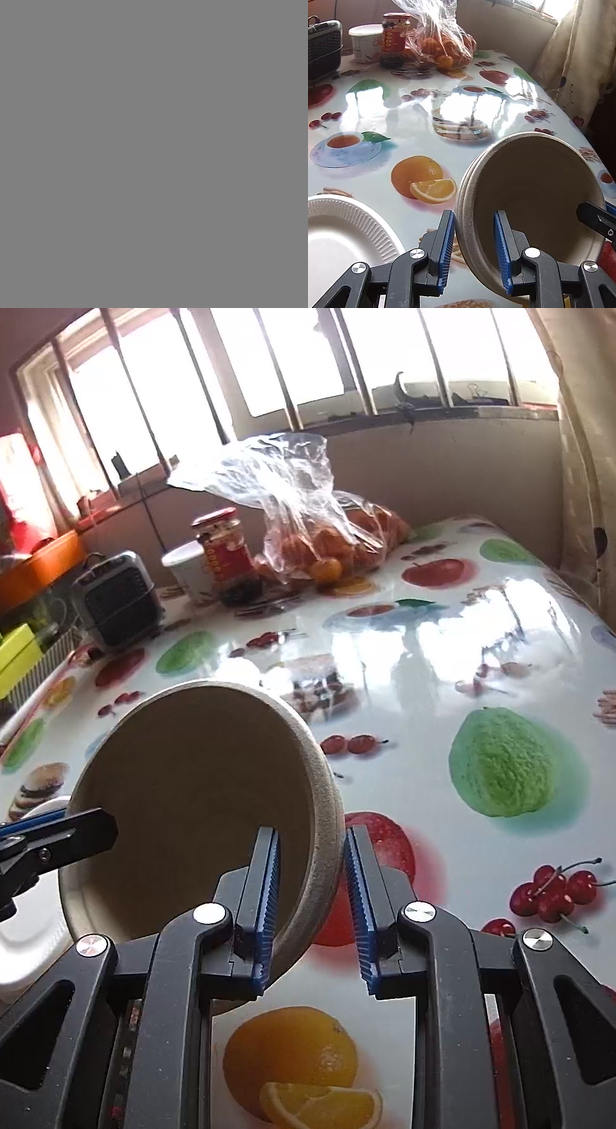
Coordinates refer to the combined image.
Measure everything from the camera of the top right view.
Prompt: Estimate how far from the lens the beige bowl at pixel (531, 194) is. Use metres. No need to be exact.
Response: about 0.17 metres

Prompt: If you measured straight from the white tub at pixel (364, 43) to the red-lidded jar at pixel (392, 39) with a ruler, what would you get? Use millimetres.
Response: about 82 millimetres

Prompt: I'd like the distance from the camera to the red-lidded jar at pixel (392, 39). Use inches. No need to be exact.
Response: about 14 inches

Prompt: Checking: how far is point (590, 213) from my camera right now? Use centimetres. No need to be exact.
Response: about 13 centimetres

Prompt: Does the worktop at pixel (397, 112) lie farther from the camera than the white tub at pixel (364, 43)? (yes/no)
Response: no

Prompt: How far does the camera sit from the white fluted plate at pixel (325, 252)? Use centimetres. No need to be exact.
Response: about 14 centimetres

